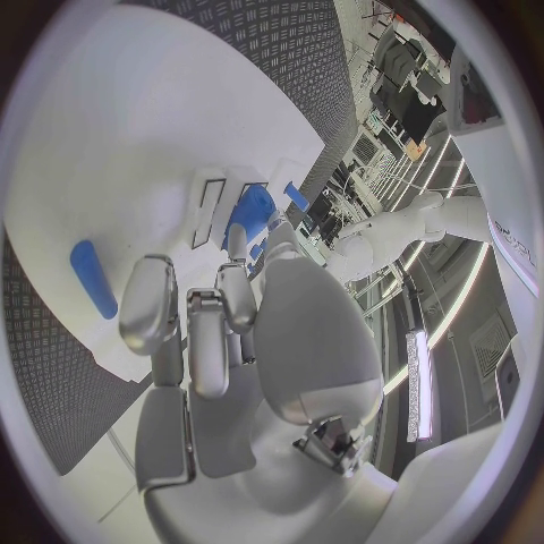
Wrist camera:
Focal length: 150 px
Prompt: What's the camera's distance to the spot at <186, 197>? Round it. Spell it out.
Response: four inches

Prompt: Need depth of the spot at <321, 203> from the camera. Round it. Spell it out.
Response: sixty-nine inches

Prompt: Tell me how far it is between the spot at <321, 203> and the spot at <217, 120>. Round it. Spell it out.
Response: seventy-six inches

